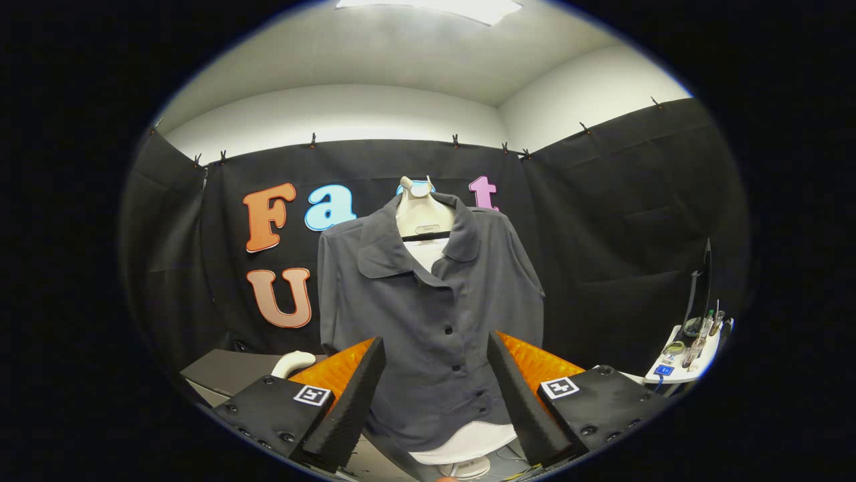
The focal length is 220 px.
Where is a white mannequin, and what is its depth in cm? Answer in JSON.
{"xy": [423, 215], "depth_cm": 42.5}
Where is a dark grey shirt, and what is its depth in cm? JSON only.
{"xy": [435, 310], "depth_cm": 35.8}
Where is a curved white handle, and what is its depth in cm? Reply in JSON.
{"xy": [295, 360], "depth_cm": 42.3}
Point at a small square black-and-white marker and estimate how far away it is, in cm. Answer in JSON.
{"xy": [560, 387], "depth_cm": 6.5}
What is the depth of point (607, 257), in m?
0.935
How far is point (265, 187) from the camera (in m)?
0.859
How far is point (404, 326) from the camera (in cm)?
33.9
